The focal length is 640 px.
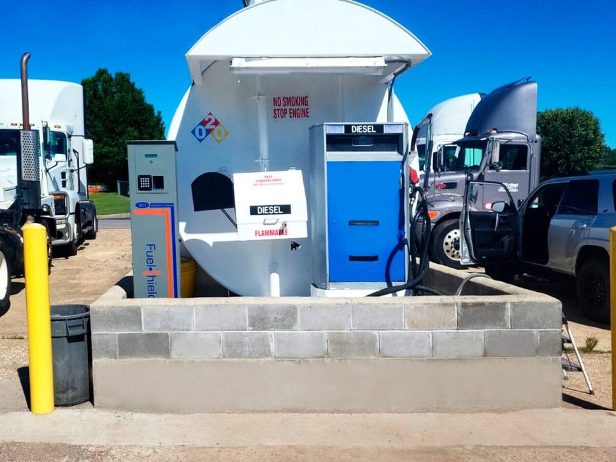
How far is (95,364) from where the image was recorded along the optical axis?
4985 millimetres

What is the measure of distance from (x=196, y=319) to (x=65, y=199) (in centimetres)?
1010

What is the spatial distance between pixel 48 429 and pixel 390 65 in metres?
4.90

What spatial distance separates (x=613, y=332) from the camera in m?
5.03

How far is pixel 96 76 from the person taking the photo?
56.5 metres

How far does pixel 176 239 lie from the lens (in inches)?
247

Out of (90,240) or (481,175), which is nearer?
(481,175)

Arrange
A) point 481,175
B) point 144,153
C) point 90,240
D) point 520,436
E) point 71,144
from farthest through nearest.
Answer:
point 90,240, point 71,144, point 481,175, point 144,153, point 520,436

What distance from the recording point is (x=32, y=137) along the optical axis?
10.2 metres

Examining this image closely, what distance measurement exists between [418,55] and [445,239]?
5818mm

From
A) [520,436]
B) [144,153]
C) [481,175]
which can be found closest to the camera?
[520,436]

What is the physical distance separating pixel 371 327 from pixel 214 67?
359 cm

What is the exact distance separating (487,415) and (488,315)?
0.78 meters

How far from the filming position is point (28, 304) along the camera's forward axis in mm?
4760

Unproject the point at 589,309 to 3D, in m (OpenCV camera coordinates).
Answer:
(3.58, 1.00, 8.30)

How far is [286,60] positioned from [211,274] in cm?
254

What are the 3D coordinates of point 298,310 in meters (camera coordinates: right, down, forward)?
(-0.08, 0.62, 5.01)

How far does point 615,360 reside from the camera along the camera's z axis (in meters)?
5.02

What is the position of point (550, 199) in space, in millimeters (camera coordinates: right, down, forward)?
(3680, -475, 9895)

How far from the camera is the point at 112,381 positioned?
197 inches

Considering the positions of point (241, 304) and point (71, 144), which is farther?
point (71, 144)

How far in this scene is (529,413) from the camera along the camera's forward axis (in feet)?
16.7

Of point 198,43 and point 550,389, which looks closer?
point 550,389
